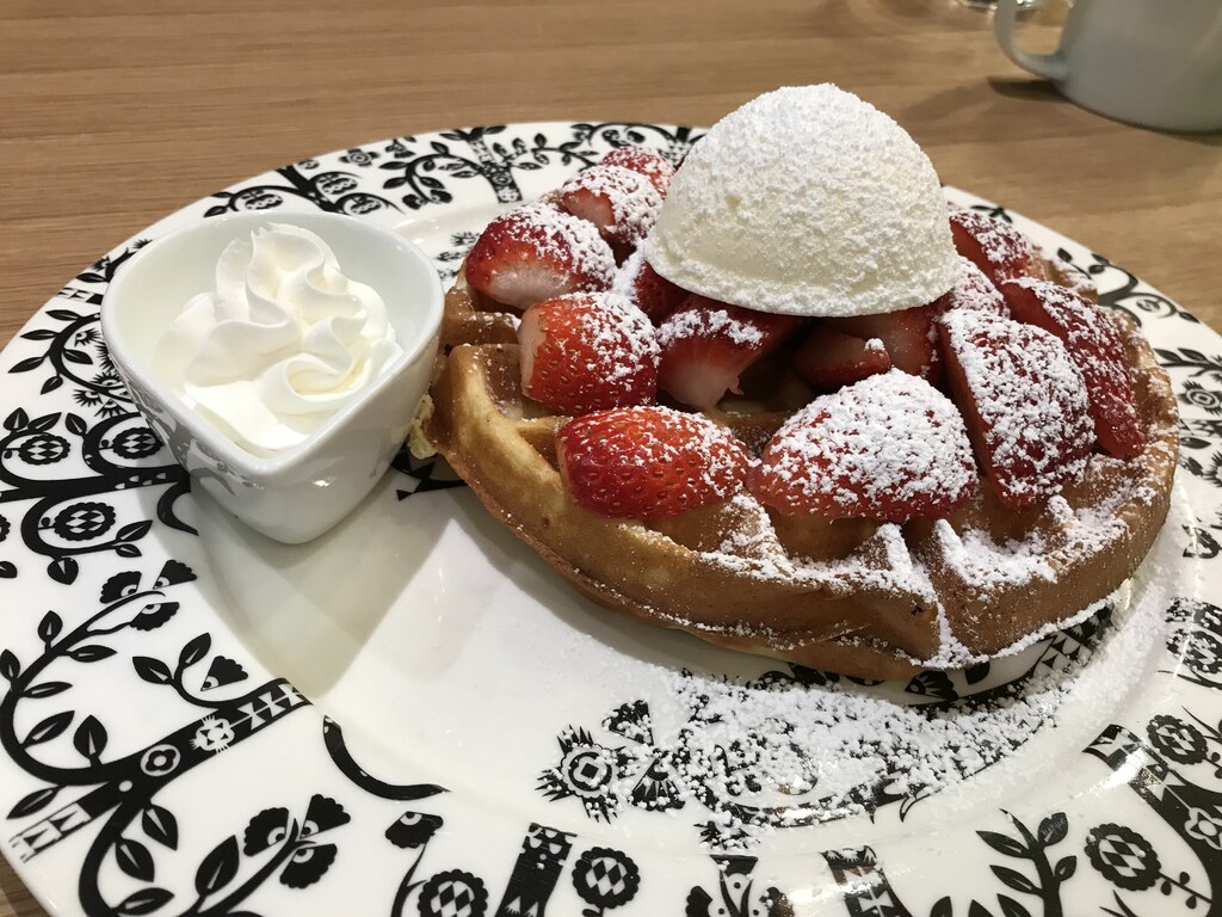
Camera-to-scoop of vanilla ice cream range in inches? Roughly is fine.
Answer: Along the camera's viewing axis, the scoop of vanilla ice cream is 9 in out.
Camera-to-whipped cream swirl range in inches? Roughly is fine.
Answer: Along the camera's viewing axis, the whipped cream swirl is 9 in out.
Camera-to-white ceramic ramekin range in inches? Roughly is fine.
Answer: Along the camera's viewing axis, the white ceramic ramekin is 9 in out.
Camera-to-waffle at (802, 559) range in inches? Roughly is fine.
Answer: Along the camera's viewing axis, the waffle at (802, 559) is 9 in out.
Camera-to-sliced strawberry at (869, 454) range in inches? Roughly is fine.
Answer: Along the camera's viewing axis, the sliced strawberry at (869, 454) is 9 in out.
